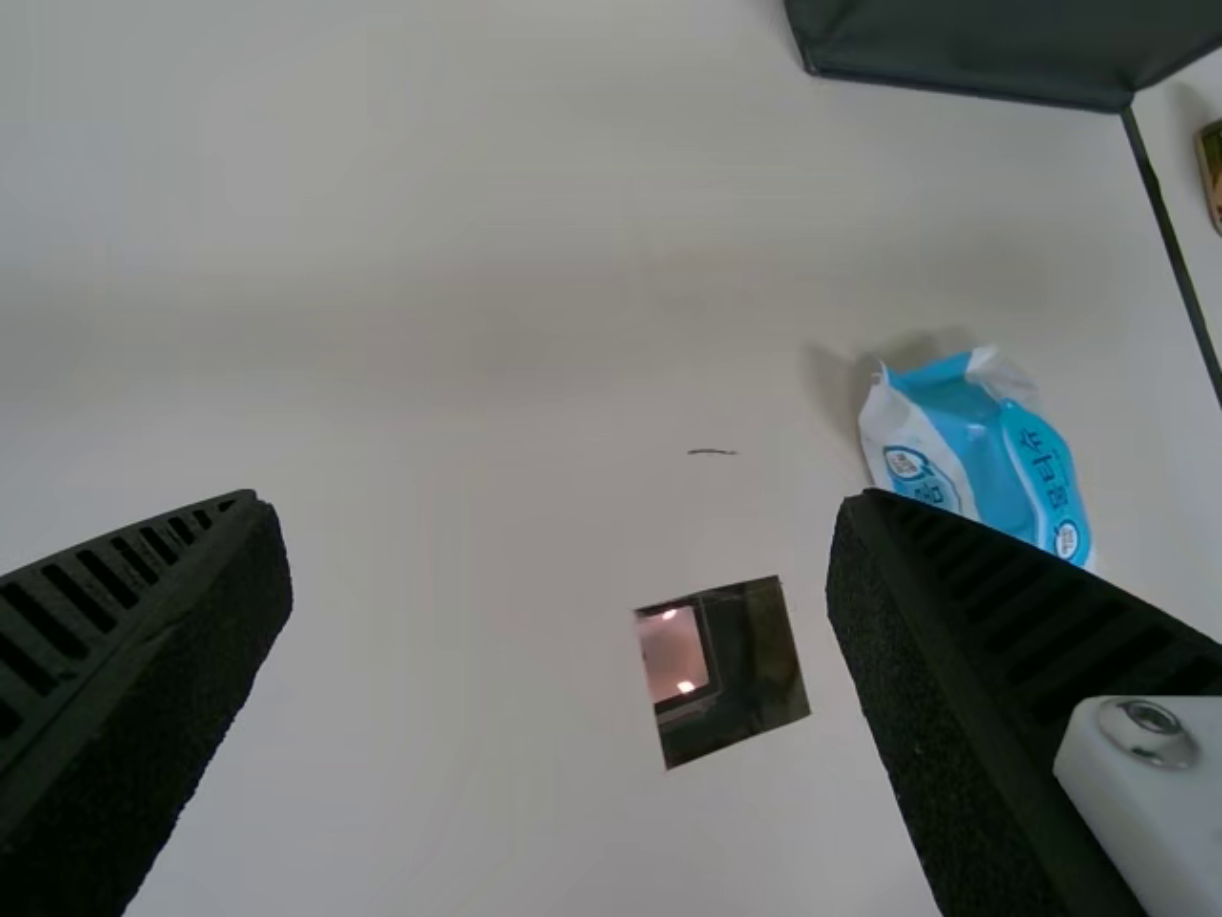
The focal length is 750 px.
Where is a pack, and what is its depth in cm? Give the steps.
Pixel: (984, 459)
Edges: (869, 391), (1075, 472)
Span in the image = √((1075 − 869)² + (472 − 391)²) = 221 px
Real span ≈ 8.8 cm
Depth = focal length × real span ÷ span in the image = 750 × 8.8 ÷ 221 = 29.9 cm
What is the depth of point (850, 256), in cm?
37.3
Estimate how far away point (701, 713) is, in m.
0.287
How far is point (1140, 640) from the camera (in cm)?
7.7
